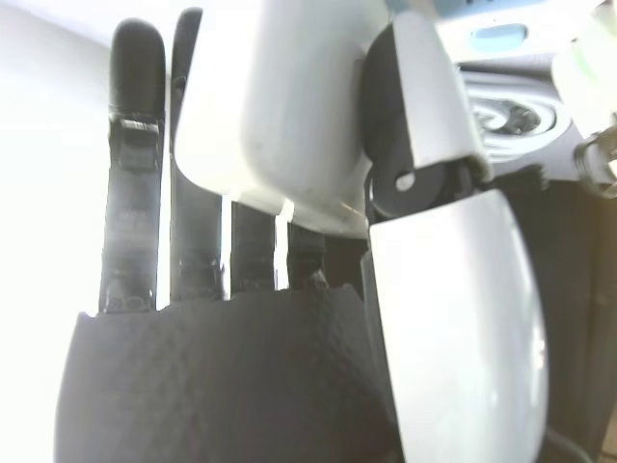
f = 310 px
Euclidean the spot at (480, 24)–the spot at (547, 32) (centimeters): 2.3
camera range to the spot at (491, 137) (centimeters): 21.9
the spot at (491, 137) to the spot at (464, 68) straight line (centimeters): 5.5
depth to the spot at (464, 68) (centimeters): 19.2
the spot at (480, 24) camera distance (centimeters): 10.0
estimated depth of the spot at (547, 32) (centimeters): 9.8
